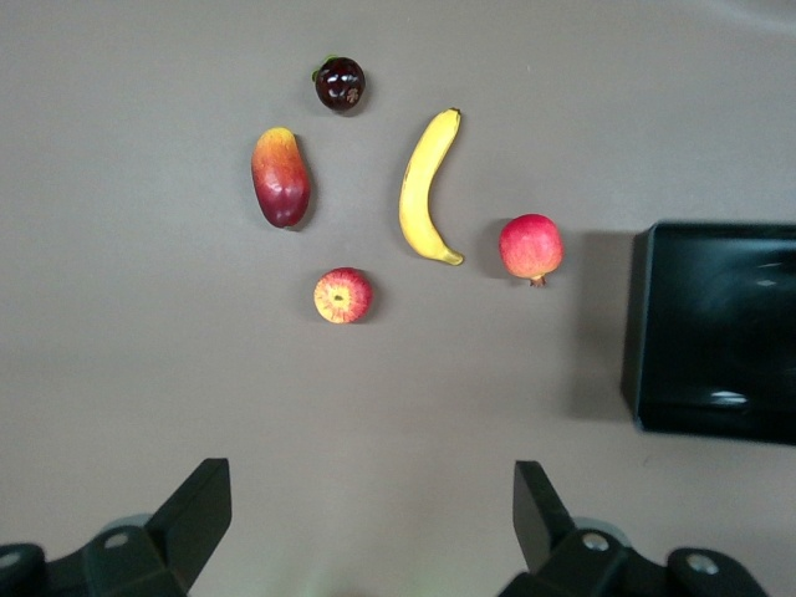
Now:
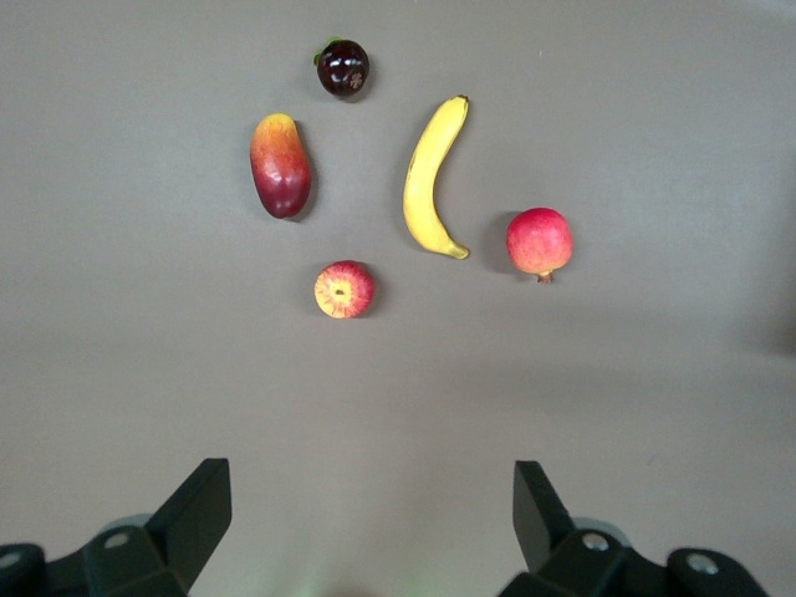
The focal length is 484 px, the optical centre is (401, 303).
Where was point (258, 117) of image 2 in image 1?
[259, 131]
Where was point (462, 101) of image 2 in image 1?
[454, 113]
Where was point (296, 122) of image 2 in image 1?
[295, 135]
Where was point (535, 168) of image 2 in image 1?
[526, 176]
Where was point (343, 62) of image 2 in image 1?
[340, 78]
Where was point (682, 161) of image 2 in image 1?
[667, 167]
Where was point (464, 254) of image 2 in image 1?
[459, 260]
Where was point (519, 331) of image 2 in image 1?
[513, 334]
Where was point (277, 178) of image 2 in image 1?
[278, 189]
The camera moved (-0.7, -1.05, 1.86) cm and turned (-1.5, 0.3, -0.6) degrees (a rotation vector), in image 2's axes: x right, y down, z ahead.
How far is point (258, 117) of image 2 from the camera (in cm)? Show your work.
In image 1: (259, 131)
Lens distortion: small
With the camera's turn undone = (259, 131) rotated by (1.5, -0.3, 0.6) degrees = (257, 115)
Parallax in y = 115 - 117 = -2 px, too small to triangulate
Depth ~ 60.0 cm
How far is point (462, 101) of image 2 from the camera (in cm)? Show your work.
In image 1: (454, 113)
Lens distortion: small
With the camera's turn undone = (454, 113) rotated by (1.5, -0.3, 0.6) degrees = (454, 99)
Parallax in x = 454 - 462 = -8 px, too small to triangulate
Depth ~ 56.0 cm
